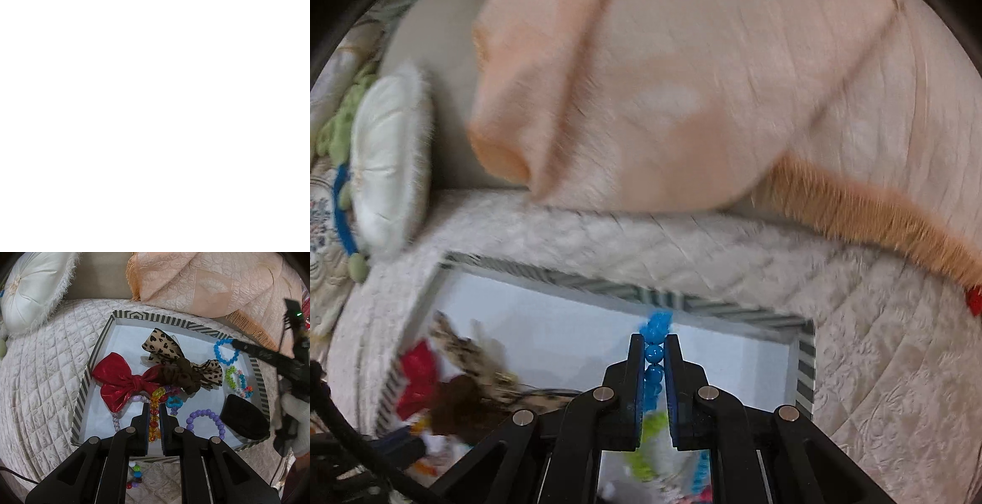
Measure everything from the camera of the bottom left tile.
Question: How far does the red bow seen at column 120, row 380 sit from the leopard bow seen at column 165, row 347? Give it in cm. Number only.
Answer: 7.4

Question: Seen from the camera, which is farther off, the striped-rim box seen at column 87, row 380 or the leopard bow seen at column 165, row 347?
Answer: leopard bow

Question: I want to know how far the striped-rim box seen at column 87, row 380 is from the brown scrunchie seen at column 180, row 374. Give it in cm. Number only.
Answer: 11.7

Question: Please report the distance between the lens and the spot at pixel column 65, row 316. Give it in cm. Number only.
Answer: 22.5

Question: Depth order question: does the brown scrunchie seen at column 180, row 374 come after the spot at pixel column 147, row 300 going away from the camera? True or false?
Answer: False

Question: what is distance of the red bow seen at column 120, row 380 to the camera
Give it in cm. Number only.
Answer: 14.4

